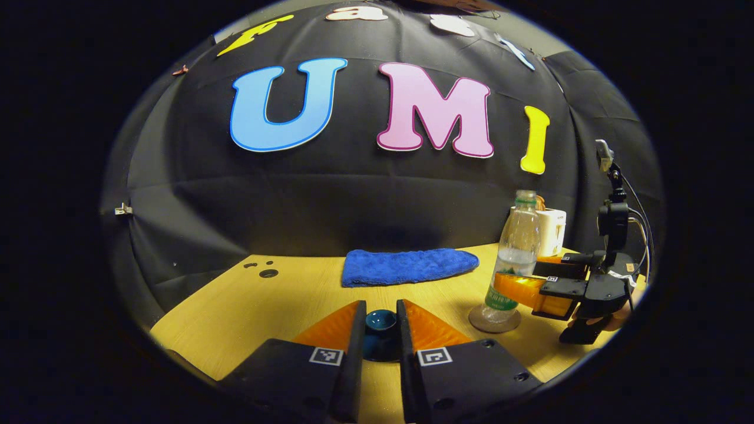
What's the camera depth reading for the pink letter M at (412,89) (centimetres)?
36.4 cm
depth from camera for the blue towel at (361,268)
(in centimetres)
42.8 cm
